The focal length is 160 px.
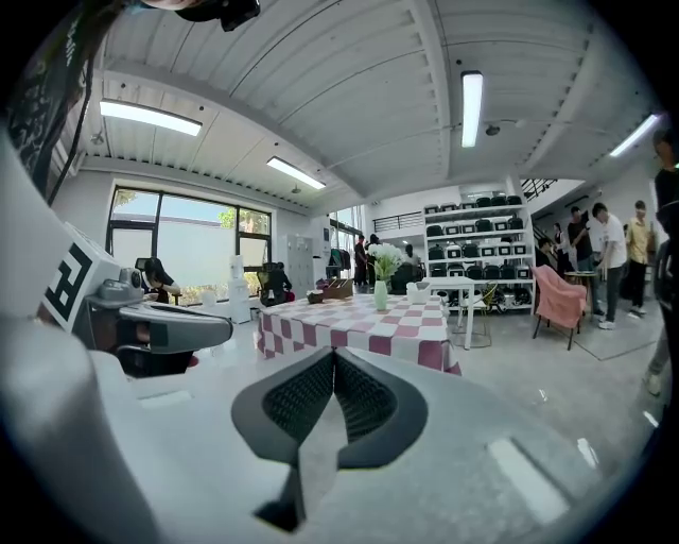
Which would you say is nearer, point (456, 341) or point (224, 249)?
point (456, 341)

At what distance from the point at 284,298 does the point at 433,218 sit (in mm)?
3189

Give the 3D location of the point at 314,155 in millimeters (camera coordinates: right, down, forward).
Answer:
(-353, -1785, 2234)

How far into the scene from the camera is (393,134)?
6.242ft

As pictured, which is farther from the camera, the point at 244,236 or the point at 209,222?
the point at 244,236

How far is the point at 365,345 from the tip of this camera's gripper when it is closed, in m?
0.389

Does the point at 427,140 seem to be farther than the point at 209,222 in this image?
No

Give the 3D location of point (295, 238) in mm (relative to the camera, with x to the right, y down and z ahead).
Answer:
(-1028, -730, 3875)

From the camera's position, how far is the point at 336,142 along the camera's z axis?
2.106 m

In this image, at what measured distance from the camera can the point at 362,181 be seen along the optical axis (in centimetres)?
334.4

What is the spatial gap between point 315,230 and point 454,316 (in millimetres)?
4441

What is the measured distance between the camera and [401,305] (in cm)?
70.0

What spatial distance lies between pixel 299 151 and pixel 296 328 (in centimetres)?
243.1

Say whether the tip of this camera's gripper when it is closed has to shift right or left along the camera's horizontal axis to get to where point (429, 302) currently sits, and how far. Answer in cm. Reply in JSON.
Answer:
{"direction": "right", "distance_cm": 45.2}

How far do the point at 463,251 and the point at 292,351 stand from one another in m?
3.060

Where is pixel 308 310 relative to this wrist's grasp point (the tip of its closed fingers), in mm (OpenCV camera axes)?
(-126, 146, 615)

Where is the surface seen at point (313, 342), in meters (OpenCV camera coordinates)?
(-0.085, 0.274, 0.553)

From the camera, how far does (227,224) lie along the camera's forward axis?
10.314ft

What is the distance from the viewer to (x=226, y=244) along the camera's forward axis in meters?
3.131

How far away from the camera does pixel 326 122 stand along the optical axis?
1.683 meters

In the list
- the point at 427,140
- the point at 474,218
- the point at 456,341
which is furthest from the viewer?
the point at 474,218

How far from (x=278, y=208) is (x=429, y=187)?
3.683m

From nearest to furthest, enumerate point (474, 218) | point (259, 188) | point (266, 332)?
point (266, 332)
point (474, 218)
point (259, 188)

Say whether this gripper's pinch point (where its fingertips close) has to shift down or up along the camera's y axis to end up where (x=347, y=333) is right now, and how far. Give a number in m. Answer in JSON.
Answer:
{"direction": "down", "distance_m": 0.148}

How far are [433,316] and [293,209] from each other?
4462 millimetres

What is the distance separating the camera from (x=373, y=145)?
2.165m

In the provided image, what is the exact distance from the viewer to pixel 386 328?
45.0 cm
